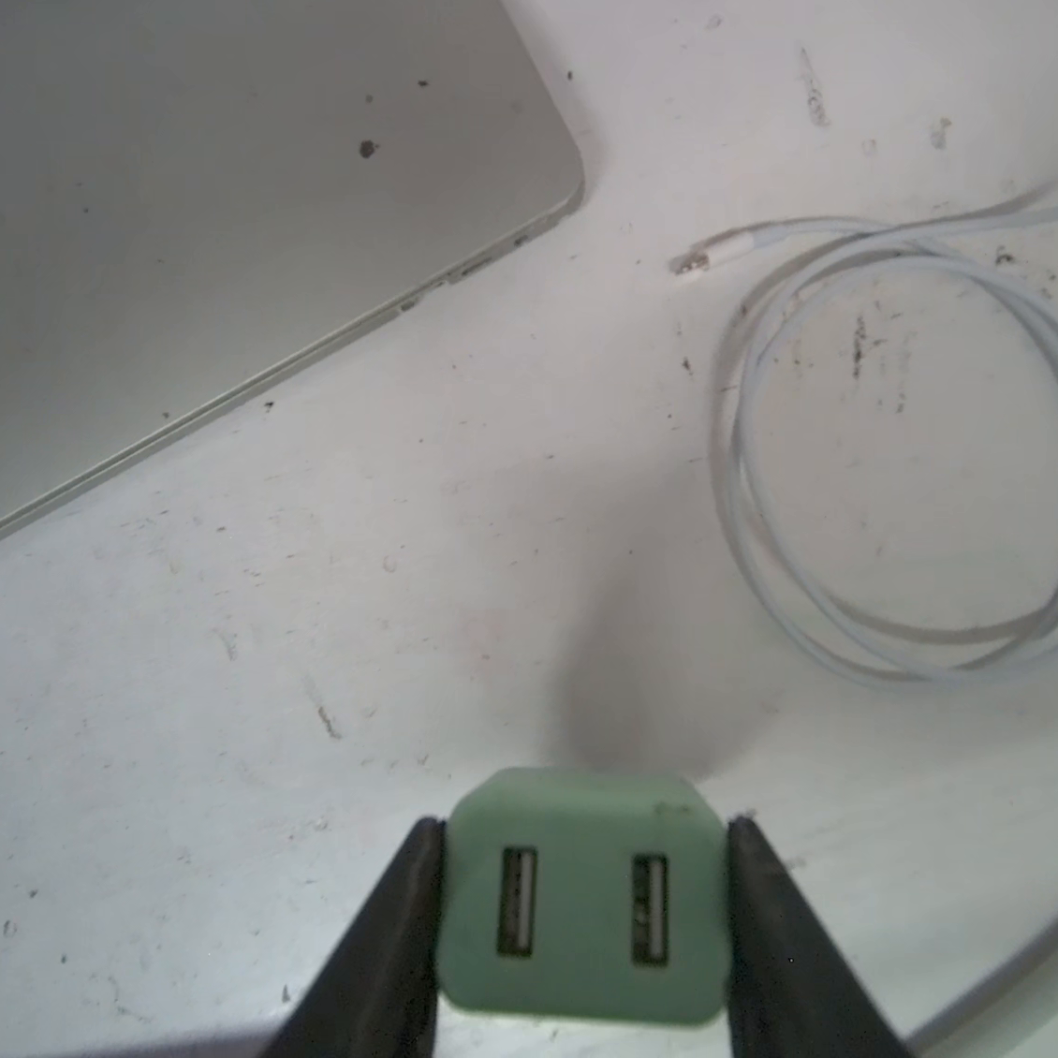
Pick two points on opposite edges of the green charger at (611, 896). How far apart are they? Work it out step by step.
Physical span ≈ 3.7 cm
Edge pixels: (443, 886), (725, 903)
Apparent span = √((725 - 443)² + (903 - 886)²) = 283 px
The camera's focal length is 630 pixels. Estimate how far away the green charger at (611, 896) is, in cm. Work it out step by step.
Depth = focal length × physical span / apparent span = 630 × 3.7 / 283 = 8.2 cm
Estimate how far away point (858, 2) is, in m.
0.167
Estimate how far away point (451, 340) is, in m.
0.164
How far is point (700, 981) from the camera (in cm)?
8.0
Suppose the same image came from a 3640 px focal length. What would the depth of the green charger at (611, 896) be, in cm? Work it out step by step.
Depth = focal length × physical span / apparent span = 3640 × 3.7 / 283 = 47.6 cm
